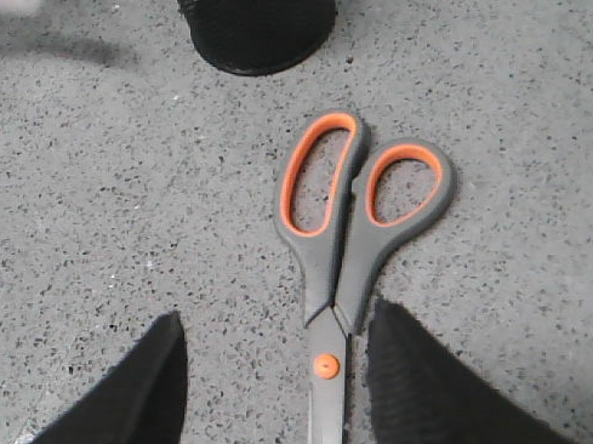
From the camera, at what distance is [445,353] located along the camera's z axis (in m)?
0.094

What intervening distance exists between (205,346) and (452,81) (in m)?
0.174

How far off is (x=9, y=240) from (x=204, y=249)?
10.1 cm

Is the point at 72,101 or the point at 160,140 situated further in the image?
the point at 72,101

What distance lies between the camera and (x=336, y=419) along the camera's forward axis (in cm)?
23.3

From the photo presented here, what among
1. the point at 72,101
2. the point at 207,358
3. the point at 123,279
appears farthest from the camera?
the point at 72,101

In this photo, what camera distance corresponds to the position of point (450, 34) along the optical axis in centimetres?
31.0

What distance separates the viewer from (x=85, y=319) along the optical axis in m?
0.270

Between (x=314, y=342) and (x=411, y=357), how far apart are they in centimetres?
15.6

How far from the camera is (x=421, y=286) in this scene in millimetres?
255

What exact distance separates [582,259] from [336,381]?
0.113m

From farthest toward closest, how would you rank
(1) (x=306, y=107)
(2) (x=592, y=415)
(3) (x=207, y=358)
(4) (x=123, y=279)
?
(1) (x=306, y=107) > (4) (x=123, y=279) > (3) (x=207, y=358) > (2) (x=592, y=415)

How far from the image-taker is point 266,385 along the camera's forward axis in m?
0.247

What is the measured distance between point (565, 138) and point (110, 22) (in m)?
0.259

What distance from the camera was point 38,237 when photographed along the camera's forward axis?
0.959 feet

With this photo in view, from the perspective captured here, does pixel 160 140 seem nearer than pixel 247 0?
No

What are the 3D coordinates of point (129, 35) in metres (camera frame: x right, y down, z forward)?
(-0.098, -0.109, 0.343)

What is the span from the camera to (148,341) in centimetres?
9.9

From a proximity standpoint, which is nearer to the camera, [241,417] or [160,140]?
[241,417]

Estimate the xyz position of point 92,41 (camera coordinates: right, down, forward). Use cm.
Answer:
(-12.0, -10.6, 34.5)

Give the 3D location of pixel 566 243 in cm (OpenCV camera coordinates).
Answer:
(11.3, 0.9, 25.3)

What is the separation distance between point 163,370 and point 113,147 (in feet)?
0.787

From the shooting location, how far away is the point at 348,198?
0.268 metres
